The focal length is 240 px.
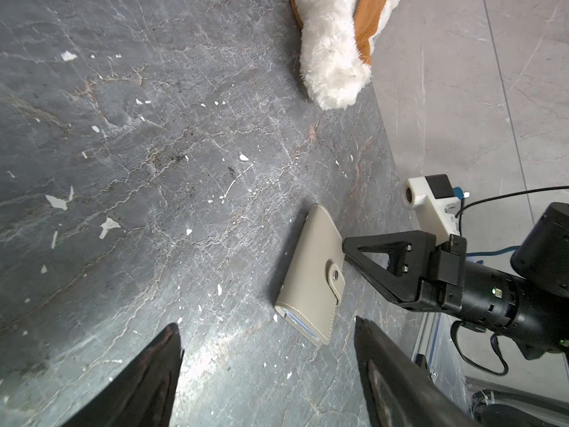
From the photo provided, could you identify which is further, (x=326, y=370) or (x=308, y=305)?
(x=326, y=370)

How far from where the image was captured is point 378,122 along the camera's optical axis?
46.9 centimetres

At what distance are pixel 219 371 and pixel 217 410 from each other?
21 mm

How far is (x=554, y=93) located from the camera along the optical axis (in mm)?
391

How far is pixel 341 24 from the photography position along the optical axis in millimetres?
238

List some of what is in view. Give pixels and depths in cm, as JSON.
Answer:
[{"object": "card holder", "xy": [307, 266], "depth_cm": 21.8}]

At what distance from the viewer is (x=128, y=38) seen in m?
0.146

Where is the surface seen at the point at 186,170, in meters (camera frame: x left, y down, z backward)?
(0.070, -0.029, -0.164)

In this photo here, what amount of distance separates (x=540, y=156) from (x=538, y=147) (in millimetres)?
14

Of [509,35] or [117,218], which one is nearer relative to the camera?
[117,218]

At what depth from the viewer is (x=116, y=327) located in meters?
0.124

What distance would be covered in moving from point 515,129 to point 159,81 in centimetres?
55.6

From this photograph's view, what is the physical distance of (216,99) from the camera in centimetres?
19.2

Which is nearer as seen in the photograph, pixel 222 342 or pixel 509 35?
pixel 222 342

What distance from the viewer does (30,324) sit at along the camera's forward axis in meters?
0.101

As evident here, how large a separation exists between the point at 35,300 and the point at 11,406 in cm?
3.9

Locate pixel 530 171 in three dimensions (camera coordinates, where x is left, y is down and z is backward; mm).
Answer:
(-425, -69, -437)

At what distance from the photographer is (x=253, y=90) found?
225 millimetres
